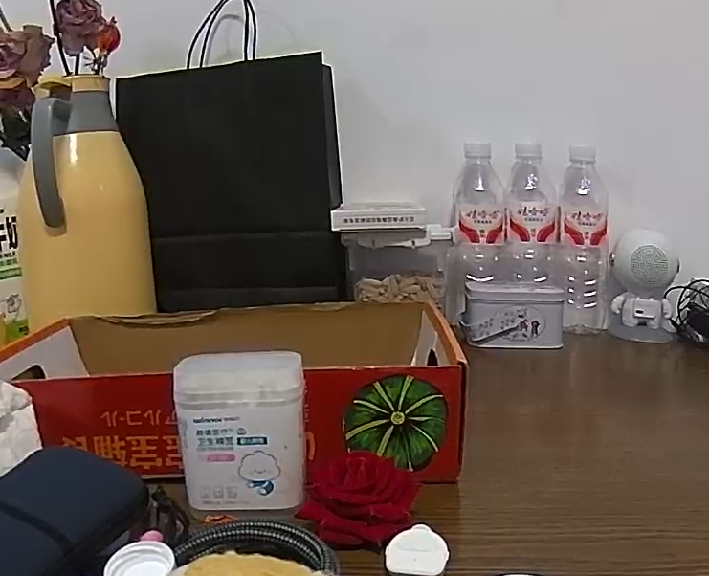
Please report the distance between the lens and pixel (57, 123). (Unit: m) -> 0.649 meters
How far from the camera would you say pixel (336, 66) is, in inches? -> 34.0 inches
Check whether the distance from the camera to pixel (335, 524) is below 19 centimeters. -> no
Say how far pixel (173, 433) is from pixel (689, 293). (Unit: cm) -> 66.4 centimeters
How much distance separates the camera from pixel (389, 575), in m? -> 0.290 meters
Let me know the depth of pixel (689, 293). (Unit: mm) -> 806 millimeters
